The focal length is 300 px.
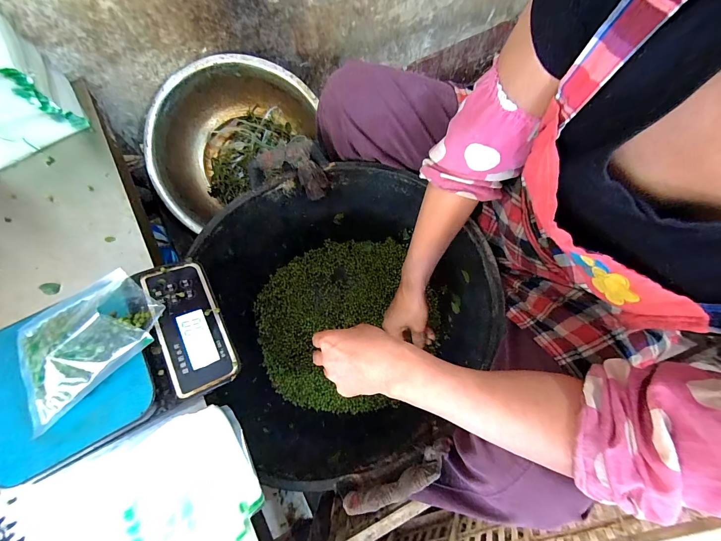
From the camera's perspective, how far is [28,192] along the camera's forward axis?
1.351 ft

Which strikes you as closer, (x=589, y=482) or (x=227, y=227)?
(x=589, y=482)

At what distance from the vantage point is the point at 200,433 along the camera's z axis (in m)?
0.303

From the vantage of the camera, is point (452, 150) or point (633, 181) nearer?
point (633, 181)

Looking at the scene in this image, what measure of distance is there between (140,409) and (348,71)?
480mm

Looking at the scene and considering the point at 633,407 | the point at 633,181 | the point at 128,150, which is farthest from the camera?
the point at 128,150

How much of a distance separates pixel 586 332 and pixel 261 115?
0.705 meters

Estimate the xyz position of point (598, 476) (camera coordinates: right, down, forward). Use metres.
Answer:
(0.181, 0.157, 0.231)

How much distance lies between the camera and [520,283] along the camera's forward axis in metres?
0.437

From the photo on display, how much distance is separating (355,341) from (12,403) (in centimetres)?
31.8

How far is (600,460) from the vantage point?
0.227 m

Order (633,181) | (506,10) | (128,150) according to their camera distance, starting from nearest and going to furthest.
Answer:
(633,181) < (128,150) < (506,10)

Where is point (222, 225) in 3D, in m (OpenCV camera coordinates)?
(-0.224, -0.073, 0.494)

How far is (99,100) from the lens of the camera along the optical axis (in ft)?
1.719

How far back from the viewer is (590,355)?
1.076 feet

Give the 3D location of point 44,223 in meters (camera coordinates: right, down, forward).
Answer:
(-0.414, -0.061, 0.397)

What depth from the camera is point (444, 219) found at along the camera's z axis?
1.308 feet

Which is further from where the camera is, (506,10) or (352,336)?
(506,10)

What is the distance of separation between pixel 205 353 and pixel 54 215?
0.984ft

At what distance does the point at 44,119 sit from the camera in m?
0.406

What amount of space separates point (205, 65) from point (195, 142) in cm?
15.4

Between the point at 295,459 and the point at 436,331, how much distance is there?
301 mm

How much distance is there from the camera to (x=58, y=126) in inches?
16.52
